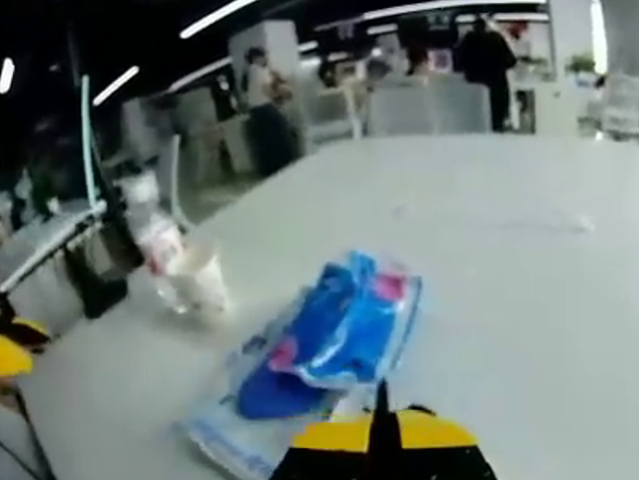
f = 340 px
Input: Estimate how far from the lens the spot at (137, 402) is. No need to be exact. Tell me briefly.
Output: 11 inches.
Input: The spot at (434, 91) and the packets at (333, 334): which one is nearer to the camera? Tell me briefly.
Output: The packets at (333, 334), it seems.
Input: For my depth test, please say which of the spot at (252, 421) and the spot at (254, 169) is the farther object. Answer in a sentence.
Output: The spot at (254, 169) is the more distant one.
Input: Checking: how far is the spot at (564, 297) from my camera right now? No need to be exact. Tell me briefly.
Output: About 11 inches.
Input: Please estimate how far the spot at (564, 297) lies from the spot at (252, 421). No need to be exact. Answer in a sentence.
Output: That's roughly 12 inches.
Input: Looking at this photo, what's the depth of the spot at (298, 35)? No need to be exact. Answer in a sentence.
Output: It's roughly 137 inches from the lens.
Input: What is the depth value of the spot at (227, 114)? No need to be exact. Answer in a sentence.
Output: It's roughly 154 inches from the lens.
